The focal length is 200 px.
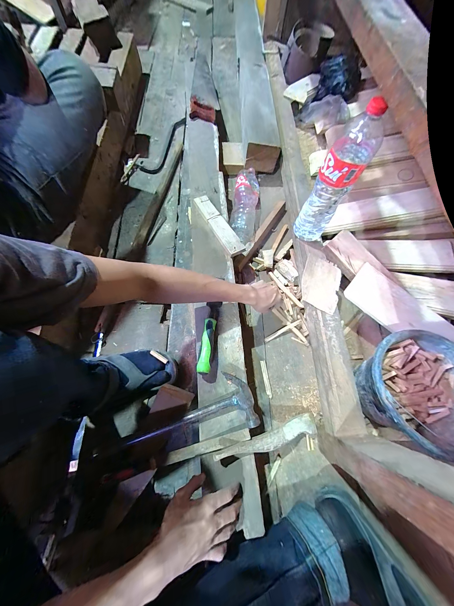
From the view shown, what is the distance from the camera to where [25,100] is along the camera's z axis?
1.404 ft

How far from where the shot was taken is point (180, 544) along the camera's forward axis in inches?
11.11

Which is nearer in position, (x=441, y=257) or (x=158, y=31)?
(x=441, y=257)

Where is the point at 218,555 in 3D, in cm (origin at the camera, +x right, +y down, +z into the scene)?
(-1.4, 40.4, 32.0)

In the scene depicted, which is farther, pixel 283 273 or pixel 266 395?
pixel 283 273

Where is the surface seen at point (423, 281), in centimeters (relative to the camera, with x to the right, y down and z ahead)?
(57.4, -6.3, 58.4)

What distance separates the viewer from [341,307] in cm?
64.0

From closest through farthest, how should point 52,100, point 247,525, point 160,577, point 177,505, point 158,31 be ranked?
point 160,577, point 177,505, point 247,525, point 52,100, point 158,31

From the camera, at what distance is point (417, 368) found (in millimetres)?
464

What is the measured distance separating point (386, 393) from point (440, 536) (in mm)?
199

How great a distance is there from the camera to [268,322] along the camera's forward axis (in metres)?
0.614

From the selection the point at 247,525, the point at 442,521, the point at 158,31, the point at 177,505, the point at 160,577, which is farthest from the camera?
the point at 158,31

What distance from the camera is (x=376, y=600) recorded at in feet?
1.164

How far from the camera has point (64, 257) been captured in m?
0.238

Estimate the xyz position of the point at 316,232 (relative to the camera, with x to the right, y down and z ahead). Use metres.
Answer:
(0.258, -0.204, 0.579)

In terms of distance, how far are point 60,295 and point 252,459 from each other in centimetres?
46.0

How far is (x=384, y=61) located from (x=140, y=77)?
1.260m

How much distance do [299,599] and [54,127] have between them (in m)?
1.029

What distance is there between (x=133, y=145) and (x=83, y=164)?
43.4 centimetres

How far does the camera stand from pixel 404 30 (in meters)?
0.299

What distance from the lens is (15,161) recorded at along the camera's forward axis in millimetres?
426

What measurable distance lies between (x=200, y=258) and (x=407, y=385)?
601 millimetres
